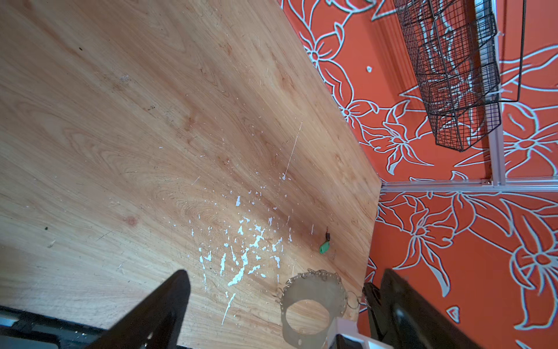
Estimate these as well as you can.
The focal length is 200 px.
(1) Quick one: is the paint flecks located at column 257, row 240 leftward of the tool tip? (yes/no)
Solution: yes
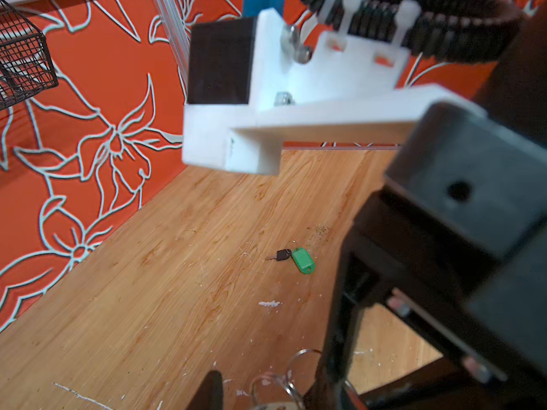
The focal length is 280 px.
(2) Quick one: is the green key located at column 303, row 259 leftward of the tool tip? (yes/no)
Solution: no
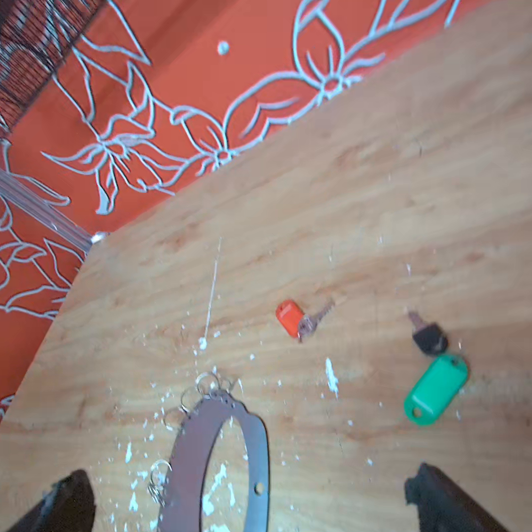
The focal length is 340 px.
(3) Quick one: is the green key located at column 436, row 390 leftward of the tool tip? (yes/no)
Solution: no
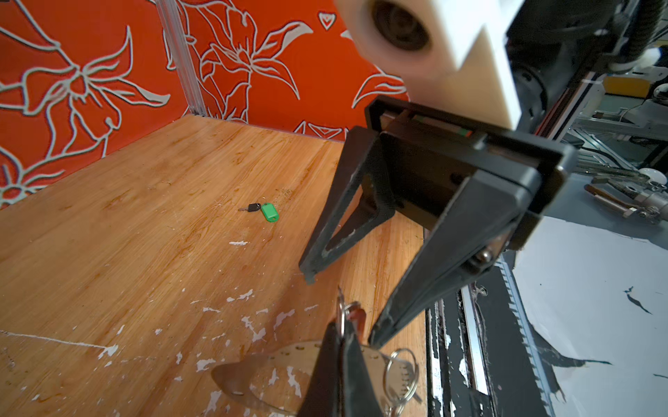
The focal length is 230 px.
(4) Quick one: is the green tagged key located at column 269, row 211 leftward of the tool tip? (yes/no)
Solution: yes
